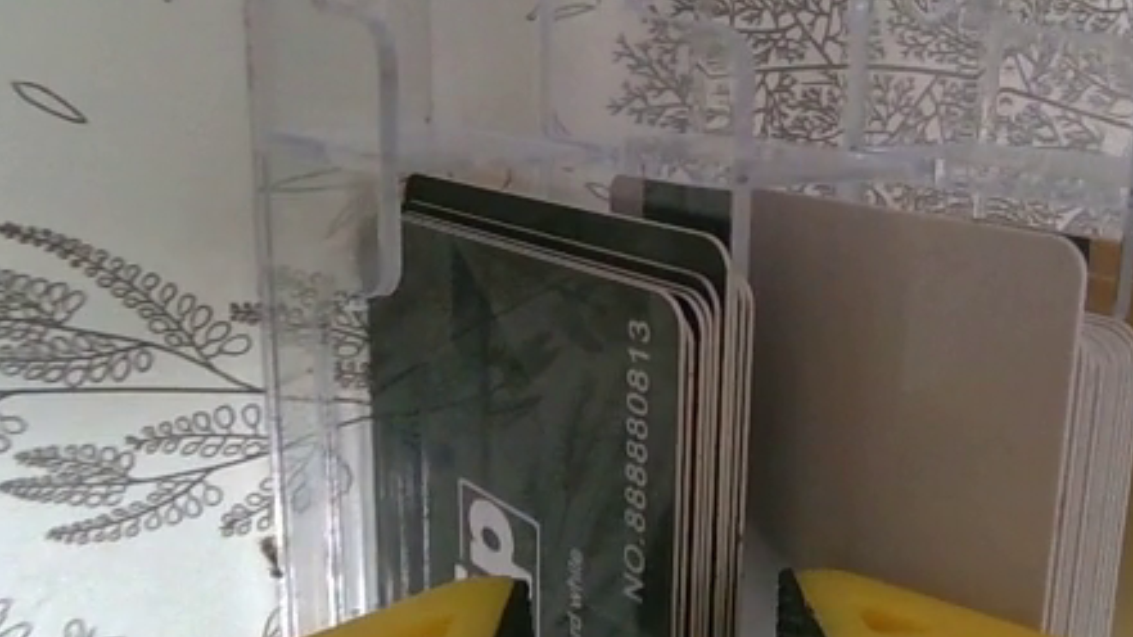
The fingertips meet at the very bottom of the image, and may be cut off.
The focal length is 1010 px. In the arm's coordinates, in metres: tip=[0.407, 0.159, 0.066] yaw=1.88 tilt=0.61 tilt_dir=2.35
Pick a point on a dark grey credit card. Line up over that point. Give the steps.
Dark grey credit card: at (525, 373)
Where the gripper would land: (657, 620)
Error right in the picture: about -0.005 m
Error up in the picture: about 0.021 m
Picture right, in the arm's axes = (cos(yaw), sin(yaw)) = (cos(1.88), sin(1.88)) = (-0.304, 0.953)
Picture up, in the arm's axes = (-sin(yaw), cos(yaw)) = (-0.953, -0.304)
Move = error right * picture right + error up * picture up = -0.005 * (-0.304, 0.953) + 0.021 * (-0.953, -0.304) = (-0.018, -0.011) m
New position = tip + move = (0.407, 0.159) + (-0.018, -0.011) = (0.389, 0.148) m
Distance to move = sqrt((-0.018)^2 + (-0.011)^2) = 0.021 m
Lined up before the move (within 0.02 m)? 0.021 >= 0.02, so no
